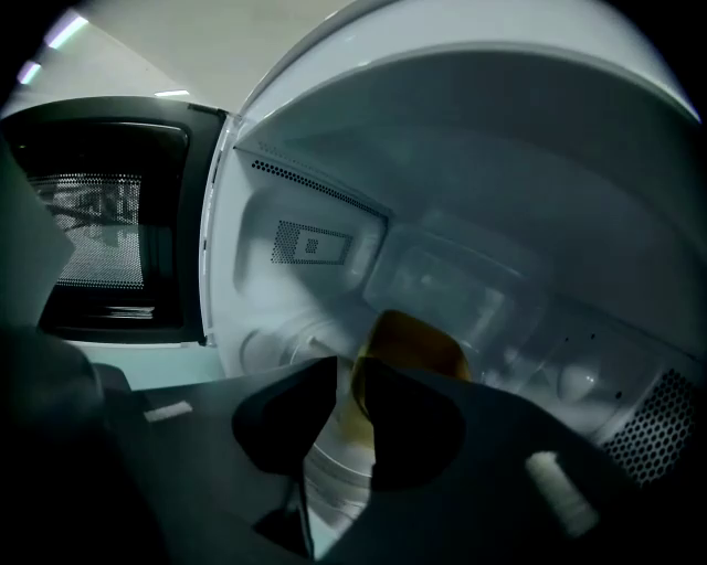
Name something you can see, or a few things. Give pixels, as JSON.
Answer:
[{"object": "amber container", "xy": [415, 338]}, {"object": "glass turntable", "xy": [330, 469]}]

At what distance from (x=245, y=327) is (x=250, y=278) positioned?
6.3 centimetres

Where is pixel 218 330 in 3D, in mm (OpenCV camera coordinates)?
(-160, 66, 170)

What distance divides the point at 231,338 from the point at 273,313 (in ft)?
0.208

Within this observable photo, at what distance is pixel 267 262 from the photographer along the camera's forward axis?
19.5 cm

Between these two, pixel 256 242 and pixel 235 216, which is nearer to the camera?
pixel 235 216

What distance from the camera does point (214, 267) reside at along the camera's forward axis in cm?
14.4

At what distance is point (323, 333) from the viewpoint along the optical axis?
23.3 cm

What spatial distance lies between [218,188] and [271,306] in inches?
6.11

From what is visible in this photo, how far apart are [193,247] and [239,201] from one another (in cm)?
6.4

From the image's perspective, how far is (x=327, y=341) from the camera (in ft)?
0.724

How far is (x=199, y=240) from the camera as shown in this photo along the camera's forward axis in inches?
4.94

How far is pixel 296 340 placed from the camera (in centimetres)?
20.7

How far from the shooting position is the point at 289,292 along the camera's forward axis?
0.781 ft

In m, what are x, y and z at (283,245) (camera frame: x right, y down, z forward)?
(-0.083, -0.040, 0.201)

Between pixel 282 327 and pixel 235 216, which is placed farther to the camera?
pixel 282 327

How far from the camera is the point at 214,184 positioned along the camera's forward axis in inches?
4.43

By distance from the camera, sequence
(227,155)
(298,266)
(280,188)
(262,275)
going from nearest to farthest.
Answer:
(227,155) → (280,188) → (262,275) → (298,266)
